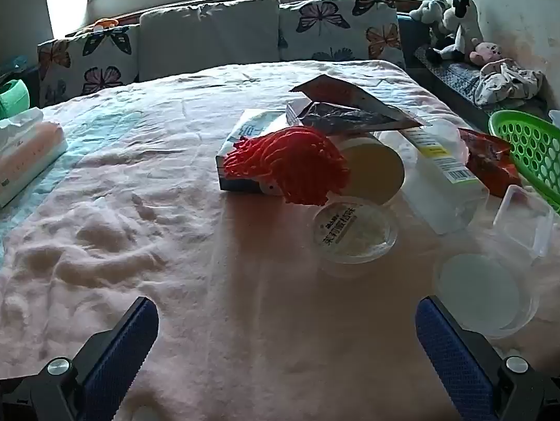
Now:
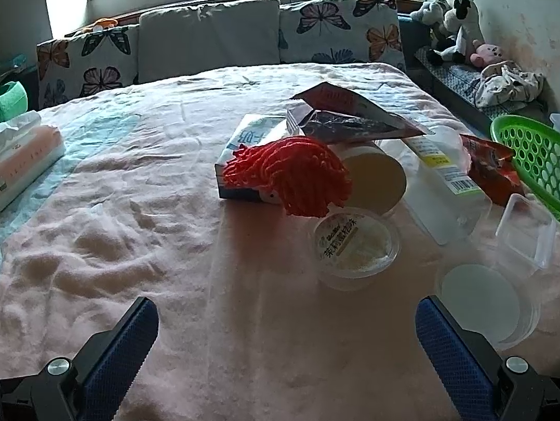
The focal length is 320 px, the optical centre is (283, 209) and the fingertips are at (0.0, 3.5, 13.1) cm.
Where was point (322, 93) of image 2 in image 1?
[320, 85]
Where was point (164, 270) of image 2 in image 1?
[166, 260]
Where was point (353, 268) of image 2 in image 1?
[352, 254]
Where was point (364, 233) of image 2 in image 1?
[363, 221]
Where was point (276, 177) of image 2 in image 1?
[275, 166]
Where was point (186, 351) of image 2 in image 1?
[186, 338]
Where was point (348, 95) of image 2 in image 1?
[346, 87]
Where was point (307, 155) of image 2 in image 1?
[306, 144]
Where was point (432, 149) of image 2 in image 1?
[430, 140]
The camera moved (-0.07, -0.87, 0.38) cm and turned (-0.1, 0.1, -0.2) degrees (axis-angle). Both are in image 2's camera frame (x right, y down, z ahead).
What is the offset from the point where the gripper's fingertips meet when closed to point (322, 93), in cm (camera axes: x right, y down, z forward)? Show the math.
Same point in image 1: (320, 85)
Lens distortion: small
Corrected for the turn = (320, 85) rotated by (0.1, -0.1, 0.2) degrees = (320, 85)
Disparity in y = 85 - 93 = -8 px, too small to triangulate
Estimated depth ≈ 24.8 cm
Right of the camera ≈ 3.1 cm
Down from the camera ≈ -9.4 cm
Offset = (right, down, depth) - fingertips = (3.1, -9.4, 24.8) - (0.0, 3.5, 13.1) = (3.1, -12.9, 11.7) cm
Between the fingers? no
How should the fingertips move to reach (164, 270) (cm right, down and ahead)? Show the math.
Same point in image 1: (166, 260)
Lens distortion: too large to triangulate
Estimated depth ≈ 24.7 cm
Right of the camera ≈ -9.8 cm
Down from the camera ≈ 5.0 cm
Offset = (right, down, depth) - fingertips = (-9.8, 5.0, 24.7) - (0.0, 3.5, 13.1) = (-9.8, 1.5, 11.6) cm
Between the fingers? no
